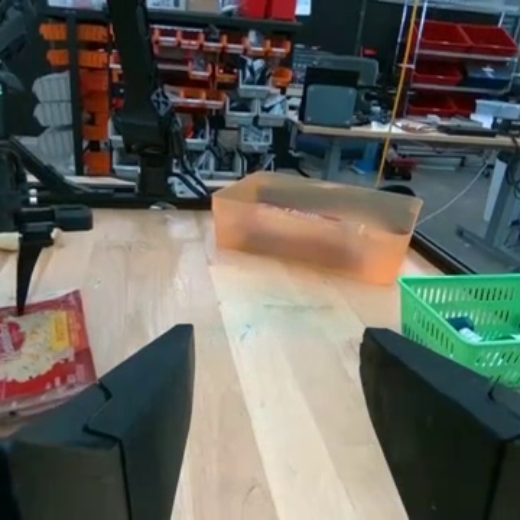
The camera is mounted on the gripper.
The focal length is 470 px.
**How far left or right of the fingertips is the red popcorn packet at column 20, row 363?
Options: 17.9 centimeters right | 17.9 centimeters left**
17.9 centimeters left

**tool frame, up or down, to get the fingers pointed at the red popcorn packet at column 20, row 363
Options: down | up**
down

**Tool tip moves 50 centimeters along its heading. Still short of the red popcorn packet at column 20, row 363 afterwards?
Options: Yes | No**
No

